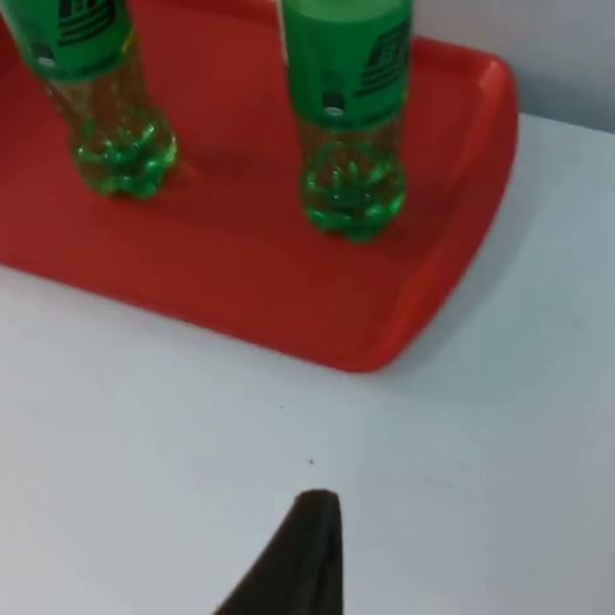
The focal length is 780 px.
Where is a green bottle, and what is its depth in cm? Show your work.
Pixel: (76, 44)
Endpoints: (57, 106), (140, 66)
Apparent size = √((140 − 57)² + (106 − 66)²) = 92 px
Real size ≈ 4.9 cm
Distance from the camera = focal length × real size / apparent size = 780 × 4.9 / 92 = 41.5 cm
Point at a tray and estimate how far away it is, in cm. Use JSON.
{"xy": [221, 255], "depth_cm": 46.2}
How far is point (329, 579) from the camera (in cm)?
8.9
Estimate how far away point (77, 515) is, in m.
0.387
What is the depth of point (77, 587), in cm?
37.0
